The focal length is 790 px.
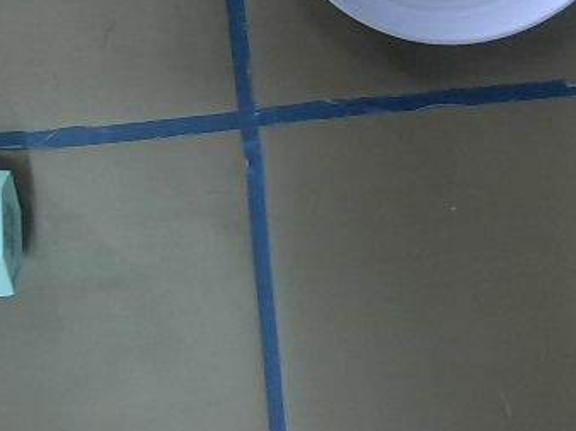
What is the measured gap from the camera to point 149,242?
44.5 cm

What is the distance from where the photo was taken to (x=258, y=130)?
43.6 cm

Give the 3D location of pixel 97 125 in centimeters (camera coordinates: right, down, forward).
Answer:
(-10.4, -4.9, 42.5)

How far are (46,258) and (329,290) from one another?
0.16 metres

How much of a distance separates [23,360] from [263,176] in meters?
0.18

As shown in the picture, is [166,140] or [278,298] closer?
[166,140]

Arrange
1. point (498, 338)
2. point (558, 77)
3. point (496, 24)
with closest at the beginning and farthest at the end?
1. point (496, 24)
2. point (558, 77)
3. point (498, 338)

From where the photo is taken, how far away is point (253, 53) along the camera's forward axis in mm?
425

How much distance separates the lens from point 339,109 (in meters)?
0.44

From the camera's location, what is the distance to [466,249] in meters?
0.47

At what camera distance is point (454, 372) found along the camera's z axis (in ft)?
1.60

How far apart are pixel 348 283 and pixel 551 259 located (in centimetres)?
11.9

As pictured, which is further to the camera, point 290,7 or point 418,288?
point 418,288

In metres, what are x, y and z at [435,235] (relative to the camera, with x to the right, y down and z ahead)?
(0.084, 0.012, 0.464)

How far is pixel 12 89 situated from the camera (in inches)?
16.31

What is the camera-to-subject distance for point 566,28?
442 mm

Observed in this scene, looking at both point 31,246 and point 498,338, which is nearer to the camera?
point 31,246

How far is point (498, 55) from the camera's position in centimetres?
44.1

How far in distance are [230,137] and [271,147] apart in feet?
0.08

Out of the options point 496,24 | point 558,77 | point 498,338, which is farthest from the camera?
point 498,338

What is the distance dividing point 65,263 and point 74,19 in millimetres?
136

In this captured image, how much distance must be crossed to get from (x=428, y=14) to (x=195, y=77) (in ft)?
0.42

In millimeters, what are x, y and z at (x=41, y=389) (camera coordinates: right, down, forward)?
(-145, 102, 460)
